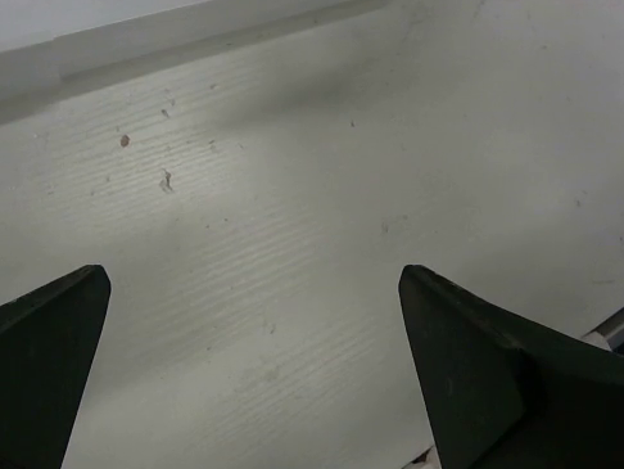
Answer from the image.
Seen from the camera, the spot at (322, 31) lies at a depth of 287 millimetres.
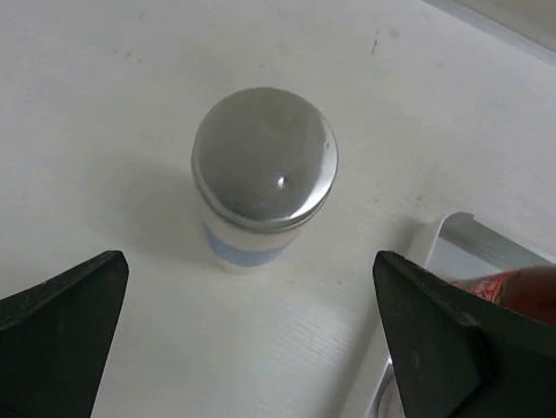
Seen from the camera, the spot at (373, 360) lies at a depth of 285 millimetres.
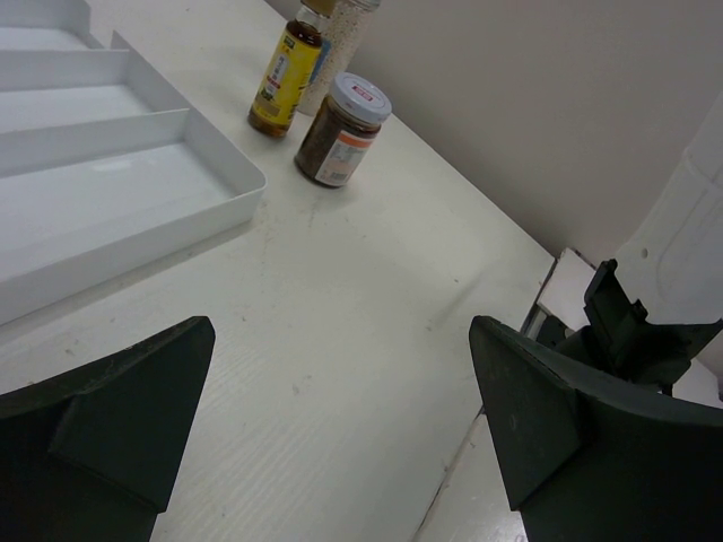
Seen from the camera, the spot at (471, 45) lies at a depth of 613 millimetres.
